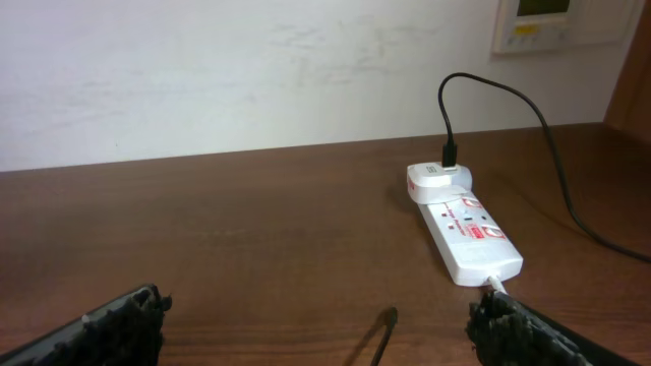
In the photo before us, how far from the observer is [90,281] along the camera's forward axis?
35.2 centimetres

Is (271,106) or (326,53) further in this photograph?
(271,106)

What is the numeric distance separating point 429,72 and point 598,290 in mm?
404

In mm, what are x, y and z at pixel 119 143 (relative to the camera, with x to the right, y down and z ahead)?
(-376, -71, 607)

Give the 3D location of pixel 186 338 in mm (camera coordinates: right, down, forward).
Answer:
(-118, 135, 283)

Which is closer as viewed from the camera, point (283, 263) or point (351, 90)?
point (283, 263)

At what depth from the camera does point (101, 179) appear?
1.866 feet

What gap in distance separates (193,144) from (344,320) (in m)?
0.459

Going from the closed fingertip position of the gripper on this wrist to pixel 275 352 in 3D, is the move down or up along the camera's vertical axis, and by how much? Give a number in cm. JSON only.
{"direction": "down", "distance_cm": 10.3}

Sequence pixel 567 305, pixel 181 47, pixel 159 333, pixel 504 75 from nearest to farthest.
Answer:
pixel 159 333 < pixel 567 305 < pixel 181 47 < pixel 504 75

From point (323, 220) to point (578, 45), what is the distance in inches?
20.82

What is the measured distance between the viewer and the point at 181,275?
1.152 ft

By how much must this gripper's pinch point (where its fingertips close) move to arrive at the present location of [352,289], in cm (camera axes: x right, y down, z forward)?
(2.9, 6.8, 22.2)

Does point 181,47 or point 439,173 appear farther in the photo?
point 181,47

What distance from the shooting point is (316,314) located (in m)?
0.294

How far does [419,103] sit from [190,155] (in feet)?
1.428

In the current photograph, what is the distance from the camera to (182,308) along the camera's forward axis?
12.26 inches

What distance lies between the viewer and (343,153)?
585 mm

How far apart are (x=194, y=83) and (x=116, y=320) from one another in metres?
0.554

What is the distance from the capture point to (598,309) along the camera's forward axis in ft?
0.908

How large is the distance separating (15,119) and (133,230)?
1.211 feet

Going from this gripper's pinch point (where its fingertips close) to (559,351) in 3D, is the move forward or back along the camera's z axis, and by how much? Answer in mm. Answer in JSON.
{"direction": "back", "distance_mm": 31}

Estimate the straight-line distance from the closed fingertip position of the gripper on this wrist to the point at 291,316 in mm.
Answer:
219

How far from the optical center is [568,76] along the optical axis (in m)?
0.582

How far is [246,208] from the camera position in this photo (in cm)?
45.3

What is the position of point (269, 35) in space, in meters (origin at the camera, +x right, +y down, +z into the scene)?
(-0.087, -0.238, 0.531)

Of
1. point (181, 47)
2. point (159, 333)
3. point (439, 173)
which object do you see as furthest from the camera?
point (181, 47)
